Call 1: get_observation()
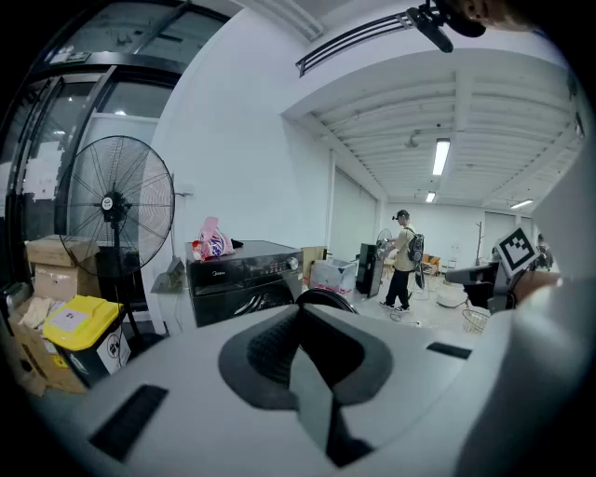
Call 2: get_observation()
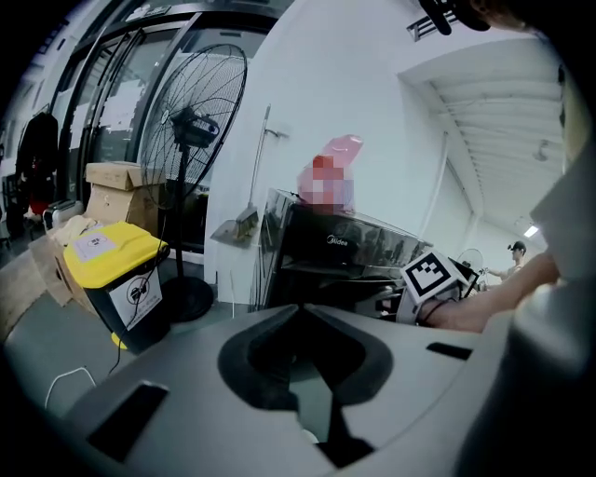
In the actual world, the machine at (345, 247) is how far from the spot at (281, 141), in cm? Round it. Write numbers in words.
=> Eighty-four centimetres
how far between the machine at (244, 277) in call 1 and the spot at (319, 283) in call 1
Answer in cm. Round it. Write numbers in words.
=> One hundred forty-six centimetres
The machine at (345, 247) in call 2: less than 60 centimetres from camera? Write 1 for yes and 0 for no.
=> 1
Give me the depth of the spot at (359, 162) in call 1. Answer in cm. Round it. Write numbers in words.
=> Two hundred ninety-nine centimetres
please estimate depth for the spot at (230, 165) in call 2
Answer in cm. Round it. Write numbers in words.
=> Seventy-four centimetres
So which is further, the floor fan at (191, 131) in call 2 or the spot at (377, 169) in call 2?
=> The spot at (377, 169) in call 2
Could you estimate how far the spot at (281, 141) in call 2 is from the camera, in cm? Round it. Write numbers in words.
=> Seventy-eight centimetres
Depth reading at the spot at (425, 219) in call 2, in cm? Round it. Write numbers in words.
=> One hundred fifty-three centimetres
